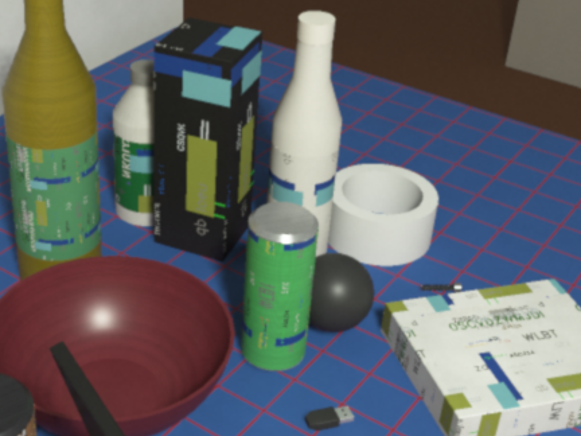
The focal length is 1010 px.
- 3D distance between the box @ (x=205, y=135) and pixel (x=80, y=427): 30 cm.
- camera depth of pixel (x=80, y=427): 67 cm.
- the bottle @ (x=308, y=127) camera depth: 86 cm.
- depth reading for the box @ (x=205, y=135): 87 cm.
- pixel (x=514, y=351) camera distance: 81 cm.
